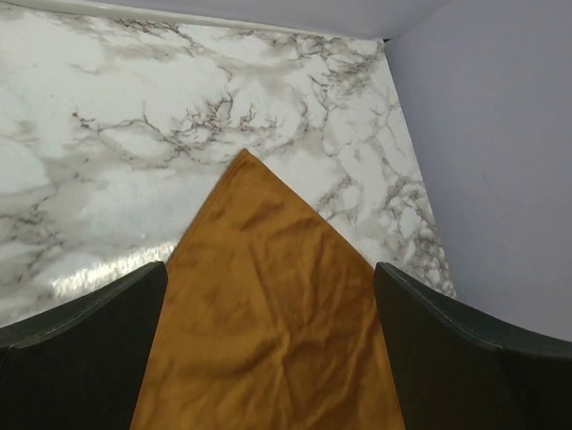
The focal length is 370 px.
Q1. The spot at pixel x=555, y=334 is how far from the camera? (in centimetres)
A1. 52.3 centimetres or so.

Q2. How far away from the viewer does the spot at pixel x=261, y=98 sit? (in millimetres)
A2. Around 399 millimetres.

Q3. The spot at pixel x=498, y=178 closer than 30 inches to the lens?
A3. yep

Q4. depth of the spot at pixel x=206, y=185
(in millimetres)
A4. Its depth is about 337 millimetres.

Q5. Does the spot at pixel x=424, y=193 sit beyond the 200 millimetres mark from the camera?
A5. yep

